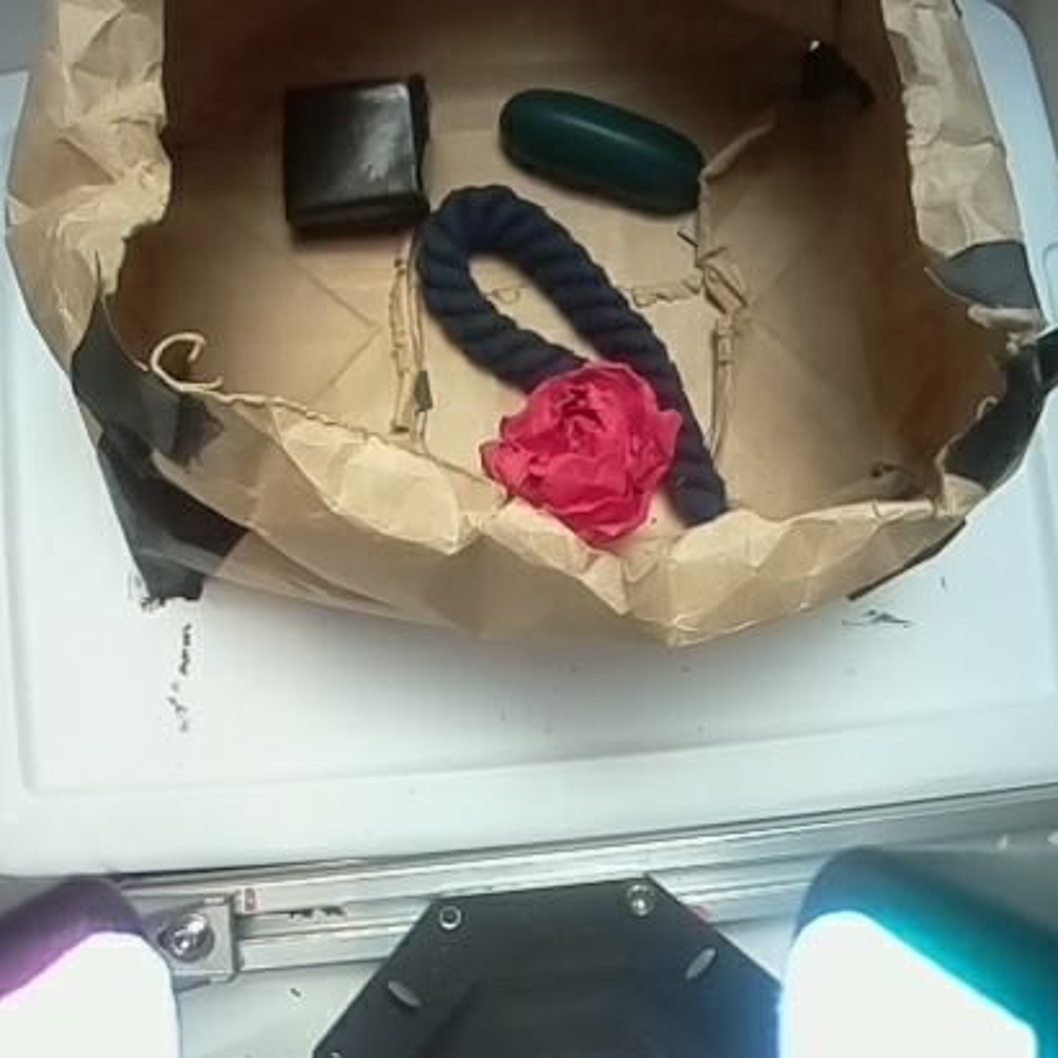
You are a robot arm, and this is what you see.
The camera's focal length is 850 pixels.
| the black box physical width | 5 cm |
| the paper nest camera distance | 17 cm |
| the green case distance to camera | 27 cm |
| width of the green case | 3 cm |
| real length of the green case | 7 cm |
